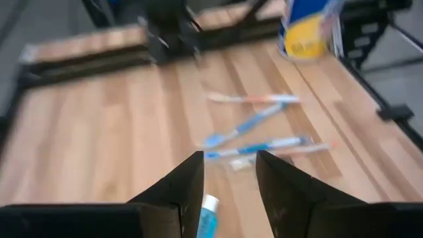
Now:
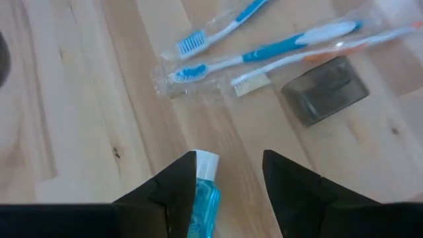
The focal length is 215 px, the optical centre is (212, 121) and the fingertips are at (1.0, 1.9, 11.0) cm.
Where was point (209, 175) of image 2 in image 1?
[213, 209]
